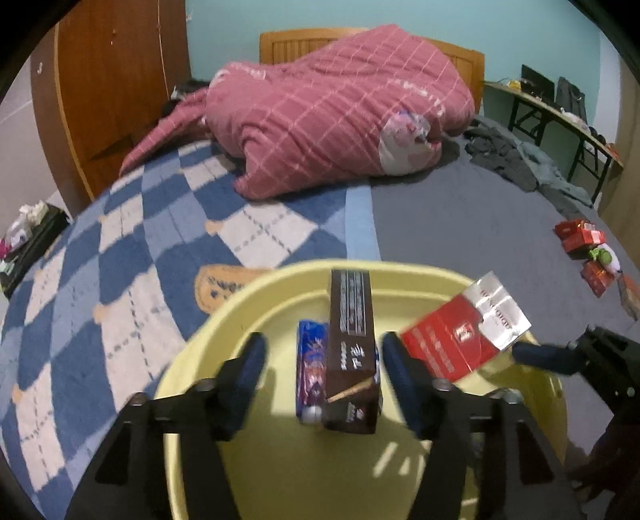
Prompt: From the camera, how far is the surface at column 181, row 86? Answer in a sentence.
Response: It's 1047 millimetres away.

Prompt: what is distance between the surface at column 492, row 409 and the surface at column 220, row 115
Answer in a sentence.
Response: It's about 554 millimetres.

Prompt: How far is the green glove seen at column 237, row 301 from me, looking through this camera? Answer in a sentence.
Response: I can't see the green glove here.

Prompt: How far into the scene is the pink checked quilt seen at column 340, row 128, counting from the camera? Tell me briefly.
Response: About 314 millimetres.

